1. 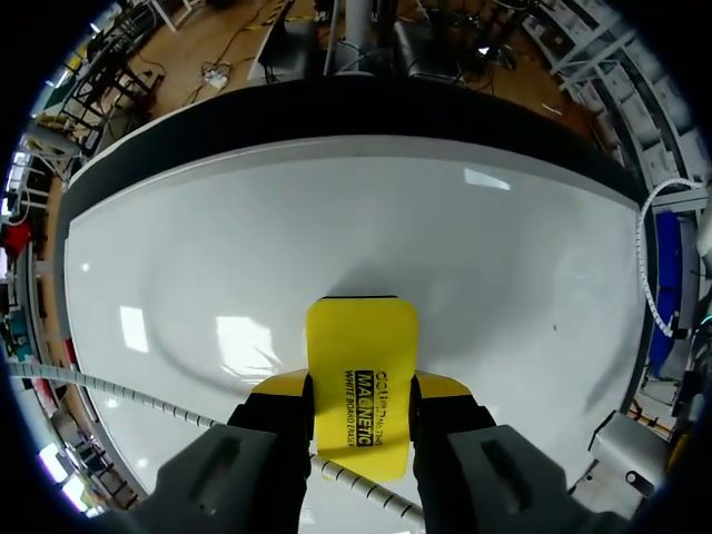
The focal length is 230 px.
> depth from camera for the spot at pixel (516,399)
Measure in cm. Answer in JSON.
{"result_cm": 14.0}
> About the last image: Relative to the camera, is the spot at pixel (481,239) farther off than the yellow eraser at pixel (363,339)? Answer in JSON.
{"result": true}
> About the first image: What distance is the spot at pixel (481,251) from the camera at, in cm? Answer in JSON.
{"result_cm": 13.6}
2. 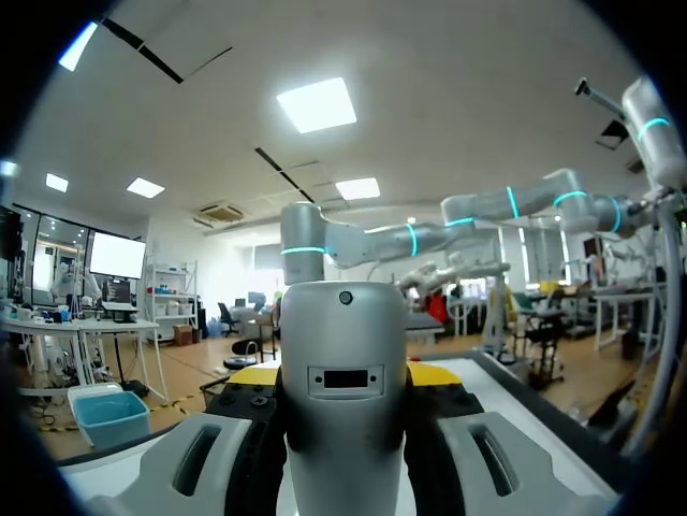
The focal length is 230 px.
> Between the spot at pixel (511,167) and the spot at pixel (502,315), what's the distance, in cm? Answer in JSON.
{"result_cm": 216.8}
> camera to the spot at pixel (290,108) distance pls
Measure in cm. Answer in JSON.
{"result_cm": 158.7}
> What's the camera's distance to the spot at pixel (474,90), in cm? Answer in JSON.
{"result_cm": 133.8}
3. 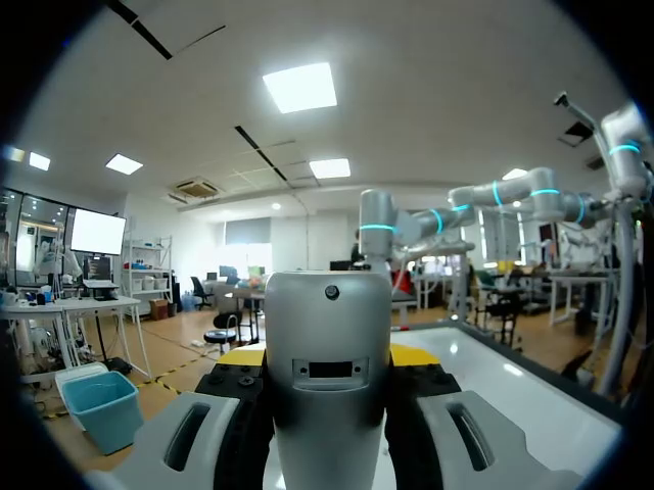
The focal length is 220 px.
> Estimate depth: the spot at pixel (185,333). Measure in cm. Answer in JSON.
{"result_cm": 260.7}
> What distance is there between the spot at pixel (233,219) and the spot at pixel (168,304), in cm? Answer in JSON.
{"result_cm": 281.0}
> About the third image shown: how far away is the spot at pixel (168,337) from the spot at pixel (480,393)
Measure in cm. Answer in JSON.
{"result_cm": 344.8}
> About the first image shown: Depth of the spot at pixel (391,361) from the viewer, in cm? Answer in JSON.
{"result_cm": 9.0}
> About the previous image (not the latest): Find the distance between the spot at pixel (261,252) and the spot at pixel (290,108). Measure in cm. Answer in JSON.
{"result_cm": 443.9}
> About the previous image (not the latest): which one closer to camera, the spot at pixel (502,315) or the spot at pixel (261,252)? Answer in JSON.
{"result": "spot at pixel (502,315)"}
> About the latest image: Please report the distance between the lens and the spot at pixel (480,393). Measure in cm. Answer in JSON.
{"result_cm": 25.7}
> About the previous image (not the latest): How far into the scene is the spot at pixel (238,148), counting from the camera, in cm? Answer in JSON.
{"result_cm": 213.1}
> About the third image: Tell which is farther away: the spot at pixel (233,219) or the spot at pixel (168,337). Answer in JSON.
{"result": "spot at pixel (233,219)"}
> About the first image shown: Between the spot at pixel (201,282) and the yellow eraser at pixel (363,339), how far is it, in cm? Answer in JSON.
{"result_cm": 11.4}
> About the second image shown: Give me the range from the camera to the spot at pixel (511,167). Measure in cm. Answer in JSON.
{"result_cm": 245.0}
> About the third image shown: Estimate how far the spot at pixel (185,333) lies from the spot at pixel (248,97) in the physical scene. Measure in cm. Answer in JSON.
{"result_cm": 327.2}
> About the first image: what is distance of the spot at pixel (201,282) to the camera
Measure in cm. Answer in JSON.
{"result_cm": 12.8}
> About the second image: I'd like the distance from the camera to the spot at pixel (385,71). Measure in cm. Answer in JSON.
{"result_cm": 129.6}
